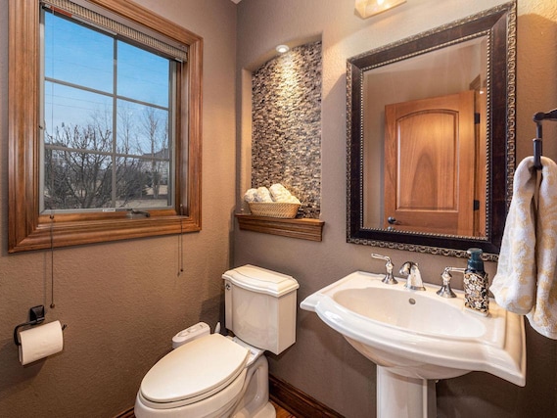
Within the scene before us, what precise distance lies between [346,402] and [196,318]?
972 millimetres

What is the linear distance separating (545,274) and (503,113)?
0.67 meters

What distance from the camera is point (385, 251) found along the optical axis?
123 centimetres

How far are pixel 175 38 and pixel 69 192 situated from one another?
104cm

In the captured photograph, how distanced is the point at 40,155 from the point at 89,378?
1.07 m

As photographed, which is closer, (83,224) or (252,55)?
(83,224)

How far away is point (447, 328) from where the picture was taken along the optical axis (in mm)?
943

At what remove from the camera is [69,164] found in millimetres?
1293

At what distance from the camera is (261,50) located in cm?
173

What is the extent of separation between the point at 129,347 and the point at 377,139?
1.65m

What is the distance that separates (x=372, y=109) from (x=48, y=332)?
5.57ft

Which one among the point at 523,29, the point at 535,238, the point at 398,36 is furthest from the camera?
the point at 398,36

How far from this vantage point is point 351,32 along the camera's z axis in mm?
1323

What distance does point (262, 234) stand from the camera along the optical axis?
1.73 m

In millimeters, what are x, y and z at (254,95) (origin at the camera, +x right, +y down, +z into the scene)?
(-174, -803, 1892)

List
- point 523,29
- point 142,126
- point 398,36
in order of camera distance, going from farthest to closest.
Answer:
point 142,126
point 398,36
point 523,29

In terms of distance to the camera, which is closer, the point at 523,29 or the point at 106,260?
the point at 523,29

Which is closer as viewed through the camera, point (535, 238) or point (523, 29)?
point (535, 238)

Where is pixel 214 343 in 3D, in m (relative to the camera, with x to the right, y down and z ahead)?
(-0.32, 0.68, 1.35)

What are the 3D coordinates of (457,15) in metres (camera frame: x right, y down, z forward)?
(0.69, -0.75, 1.05)

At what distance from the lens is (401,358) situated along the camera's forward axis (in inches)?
29.9

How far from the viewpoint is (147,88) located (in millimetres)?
1563

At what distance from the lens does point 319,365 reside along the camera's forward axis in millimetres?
1467
